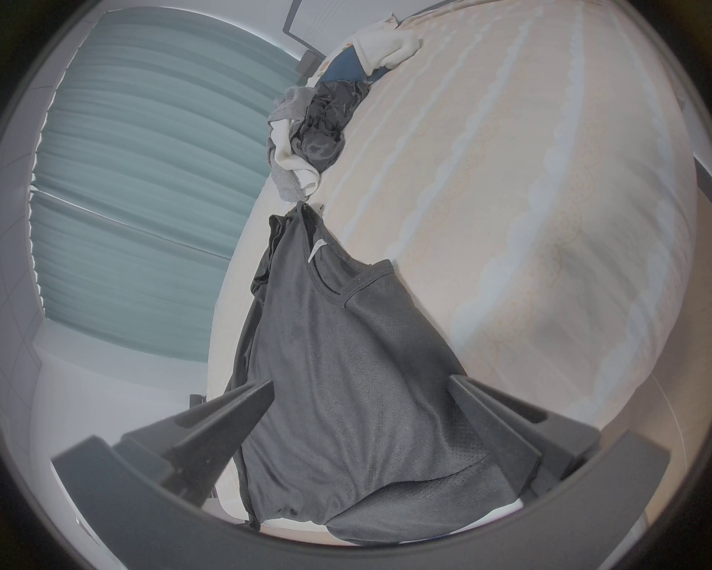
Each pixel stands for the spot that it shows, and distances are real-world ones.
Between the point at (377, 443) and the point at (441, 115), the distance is 29 cm.
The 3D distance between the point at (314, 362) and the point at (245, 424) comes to 12 cm.
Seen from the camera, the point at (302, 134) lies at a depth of 28 cm.
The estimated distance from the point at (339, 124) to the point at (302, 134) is 9 cm.
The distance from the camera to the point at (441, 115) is 15 cm.
